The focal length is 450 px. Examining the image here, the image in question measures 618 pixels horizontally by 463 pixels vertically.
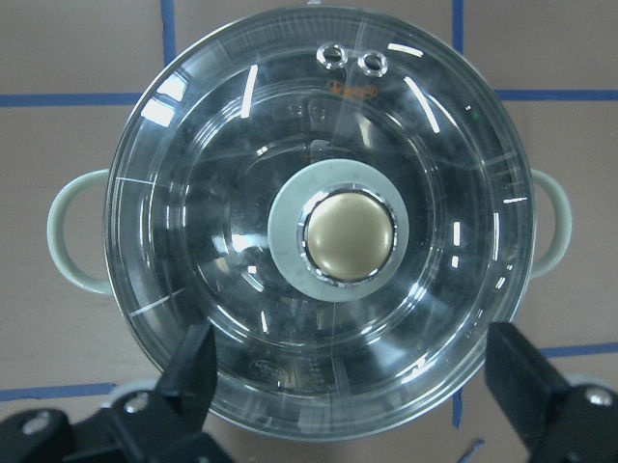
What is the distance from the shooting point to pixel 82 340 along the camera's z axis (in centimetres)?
37.2

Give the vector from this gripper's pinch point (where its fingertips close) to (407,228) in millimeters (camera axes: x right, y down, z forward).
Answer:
(32, -40, 58)

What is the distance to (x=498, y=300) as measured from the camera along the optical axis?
0.261 meters

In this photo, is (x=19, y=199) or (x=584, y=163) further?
(x=584, y=163)

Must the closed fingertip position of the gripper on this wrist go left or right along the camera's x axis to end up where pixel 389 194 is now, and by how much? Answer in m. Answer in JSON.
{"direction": "right", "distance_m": 0.023}

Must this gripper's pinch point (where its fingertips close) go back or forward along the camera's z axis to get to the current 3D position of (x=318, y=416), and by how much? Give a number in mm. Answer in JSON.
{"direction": "forward", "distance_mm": 95}

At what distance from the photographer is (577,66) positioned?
0.402m

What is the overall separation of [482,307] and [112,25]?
0.342m

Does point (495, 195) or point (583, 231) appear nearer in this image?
point (495, 195)

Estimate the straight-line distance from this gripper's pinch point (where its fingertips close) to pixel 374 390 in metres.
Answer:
0.123

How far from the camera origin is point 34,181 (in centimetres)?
35.9

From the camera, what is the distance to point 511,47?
394mm

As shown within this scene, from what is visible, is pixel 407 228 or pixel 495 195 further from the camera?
pixel 495 195

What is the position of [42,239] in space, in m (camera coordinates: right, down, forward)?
(-0.221, 0.008, 0.363)

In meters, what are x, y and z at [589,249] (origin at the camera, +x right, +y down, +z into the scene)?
(0.254, 0.018, 0.420)

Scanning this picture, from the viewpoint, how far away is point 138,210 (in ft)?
0.813

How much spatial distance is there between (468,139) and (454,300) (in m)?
0.096

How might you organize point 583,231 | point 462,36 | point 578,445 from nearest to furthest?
point 578,445, point 462,36, point 583,231

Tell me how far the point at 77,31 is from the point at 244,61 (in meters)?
0.189

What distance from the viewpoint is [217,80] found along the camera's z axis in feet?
0.829

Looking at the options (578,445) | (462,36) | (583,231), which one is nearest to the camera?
(578,445)

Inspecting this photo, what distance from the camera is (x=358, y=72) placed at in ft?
0.817

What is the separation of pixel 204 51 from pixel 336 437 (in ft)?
0.725

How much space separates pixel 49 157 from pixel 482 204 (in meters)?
0.326

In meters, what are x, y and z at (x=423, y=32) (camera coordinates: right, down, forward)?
(0.057, -0.106, 0.242)

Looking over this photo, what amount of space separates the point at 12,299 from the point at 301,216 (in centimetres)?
29.7

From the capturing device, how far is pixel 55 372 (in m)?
0.371
